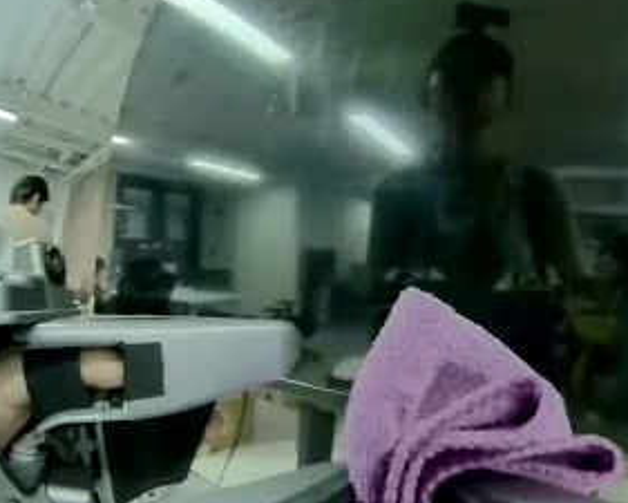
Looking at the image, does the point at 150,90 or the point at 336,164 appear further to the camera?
the point at 150,90

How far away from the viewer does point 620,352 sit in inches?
5.83

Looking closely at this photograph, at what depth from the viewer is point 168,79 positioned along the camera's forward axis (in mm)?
539

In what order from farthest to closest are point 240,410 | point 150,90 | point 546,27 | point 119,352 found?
point 240,410, point 150,90, point 546,27, point 119,352

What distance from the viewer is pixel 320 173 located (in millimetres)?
316

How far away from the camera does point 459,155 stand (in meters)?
0.232

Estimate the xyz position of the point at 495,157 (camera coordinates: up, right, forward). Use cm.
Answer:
(7.0, 12.4, 21.5)

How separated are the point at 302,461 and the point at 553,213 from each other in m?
0.428

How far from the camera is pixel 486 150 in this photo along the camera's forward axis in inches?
8.63

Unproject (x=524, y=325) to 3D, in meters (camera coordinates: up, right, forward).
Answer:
(-0.046, 0.138, 0.190)

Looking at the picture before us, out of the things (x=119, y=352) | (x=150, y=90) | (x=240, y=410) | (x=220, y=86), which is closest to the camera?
(x=119, y=352)

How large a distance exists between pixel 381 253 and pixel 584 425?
198mm

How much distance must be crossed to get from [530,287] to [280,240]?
23.0cm

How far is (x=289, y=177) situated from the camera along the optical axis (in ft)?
1.110

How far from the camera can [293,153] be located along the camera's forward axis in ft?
1.110

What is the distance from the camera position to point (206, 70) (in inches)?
18.41

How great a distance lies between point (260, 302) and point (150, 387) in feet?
0.745

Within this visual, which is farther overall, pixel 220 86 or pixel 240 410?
pixel 240 410

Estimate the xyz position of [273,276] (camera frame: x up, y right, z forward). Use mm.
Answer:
(-24, -40, 340)

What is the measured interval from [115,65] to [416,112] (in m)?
3.455

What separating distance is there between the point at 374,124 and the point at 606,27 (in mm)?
200

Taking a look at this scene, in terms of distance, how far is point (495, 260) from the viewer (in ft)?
0.687

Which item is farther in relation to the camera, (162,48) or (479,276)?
(162,48)
